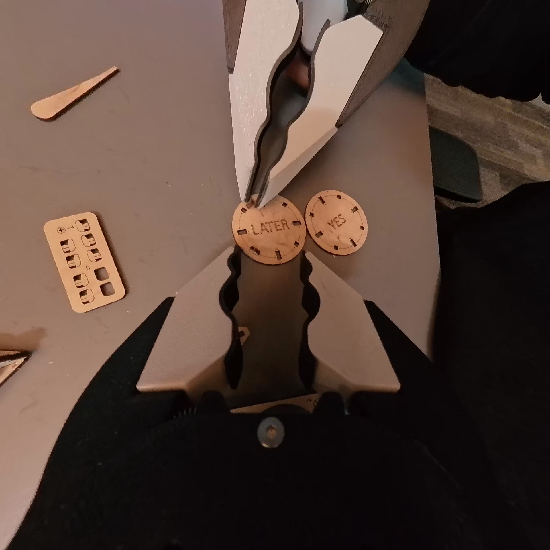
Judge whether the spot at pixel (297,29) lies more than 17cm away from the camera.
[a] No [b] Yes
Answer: a
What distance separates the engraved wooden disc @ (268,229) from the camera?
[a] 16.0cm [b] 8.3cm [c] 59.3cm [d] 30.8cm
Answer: a
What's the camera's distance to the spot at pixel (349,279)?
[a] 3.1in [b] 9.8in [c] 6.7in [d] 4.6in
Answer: c
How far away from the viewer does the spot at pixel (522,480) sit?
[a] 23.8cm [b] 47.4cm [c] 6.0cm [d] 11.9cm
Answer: d
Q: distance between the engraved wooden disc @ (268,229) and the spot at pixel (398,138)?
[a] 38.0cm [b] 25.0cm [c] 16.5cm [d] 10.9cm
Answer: c
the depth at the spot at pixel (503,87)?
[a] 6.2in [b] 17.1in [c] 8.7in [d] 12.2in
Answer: c
